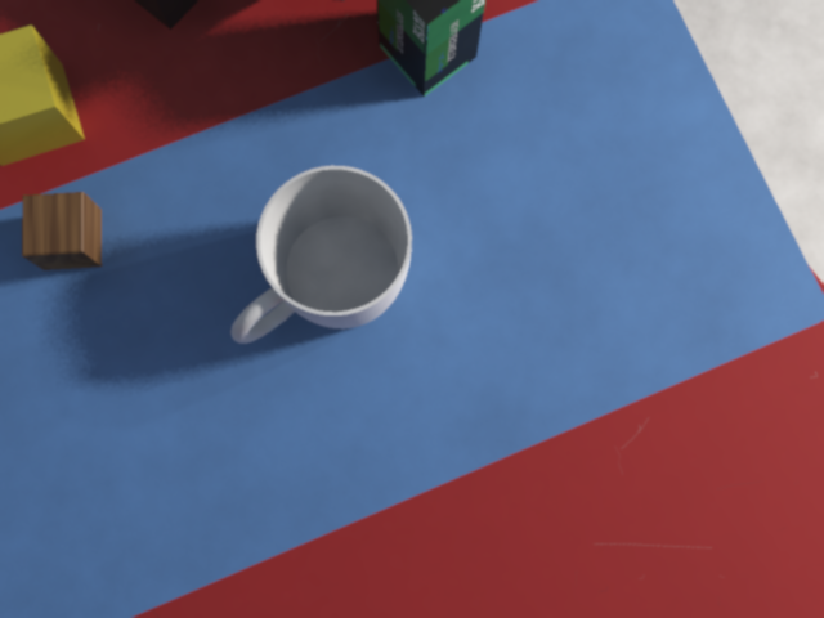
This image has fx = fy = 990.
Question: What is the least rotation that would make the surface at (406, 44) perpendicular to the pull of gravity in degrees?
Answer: 90

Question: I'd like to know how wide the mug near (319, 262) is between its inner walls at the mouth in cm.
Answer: 8.4

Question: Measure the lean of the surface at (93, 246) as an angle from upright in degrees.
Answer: 0

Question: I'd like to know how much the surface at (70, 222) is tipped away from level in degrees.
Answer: 0

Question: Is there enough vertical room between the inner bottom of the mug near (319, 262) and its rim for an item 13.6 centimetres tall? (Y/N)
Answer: N

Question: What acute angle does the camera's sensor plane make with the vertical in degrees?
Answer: 79

